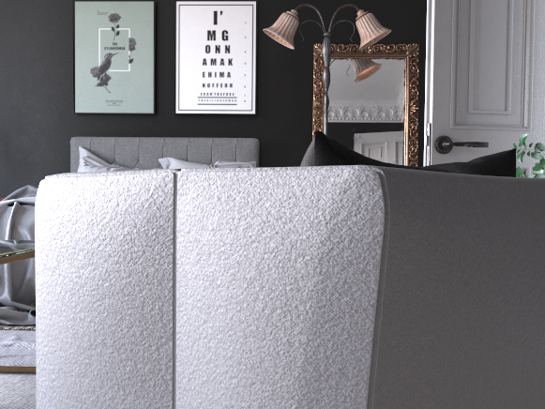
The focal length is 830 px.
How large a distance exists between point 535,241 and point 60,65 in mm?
7373

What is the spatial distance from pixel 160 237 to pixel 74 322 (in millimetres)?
244

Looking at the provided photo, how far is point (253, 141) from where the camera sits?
7.82 meters

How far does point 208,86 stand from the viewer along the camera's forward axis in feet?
26.0

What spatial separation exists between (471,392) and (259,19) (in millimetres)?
7112

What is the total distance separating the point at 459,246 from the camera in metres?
1.10

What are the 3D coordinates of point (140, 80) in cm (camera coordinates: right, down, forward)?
(-126, -118, 798)

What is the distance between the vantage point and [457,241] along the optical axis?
1097 mm

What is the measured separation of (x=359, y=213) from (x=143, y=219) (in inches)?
15.8

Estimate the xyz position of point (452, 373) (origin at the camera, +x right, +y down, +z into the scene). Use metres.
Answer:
(0.24, 0.23, 1.11)

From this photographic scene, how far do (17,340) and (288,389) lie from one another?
3.32 m

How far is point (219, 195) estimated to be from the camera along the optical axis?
118 centimetres

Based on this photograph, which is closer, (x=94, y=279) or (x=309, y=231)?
(x=309, y=231)

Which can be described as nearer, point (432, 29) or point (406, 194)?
point (406, 194)

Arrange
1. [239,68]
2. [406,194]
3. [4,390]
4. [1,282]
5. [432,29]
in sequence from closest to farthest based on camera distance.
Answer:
[406,194] → [4,390] → [432,29] → [1,282] → [239,68]

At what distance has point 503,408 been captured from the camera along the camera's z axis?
1224 mm

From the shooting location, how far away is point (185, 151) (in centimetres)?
784

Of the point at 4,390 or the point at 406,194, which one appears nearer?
the point at 406,194

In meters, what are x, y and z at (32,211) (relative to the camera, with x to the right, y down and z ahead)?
(-1.59, 0.05, 5.53)

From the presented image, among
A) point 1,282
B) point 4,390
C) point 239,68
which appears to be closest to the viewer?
point 4,390

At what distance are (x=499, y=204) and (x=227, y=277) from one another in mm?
402

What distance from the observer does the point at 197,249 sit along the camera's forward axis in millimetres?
1204

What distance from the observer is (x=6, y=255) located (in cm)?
275
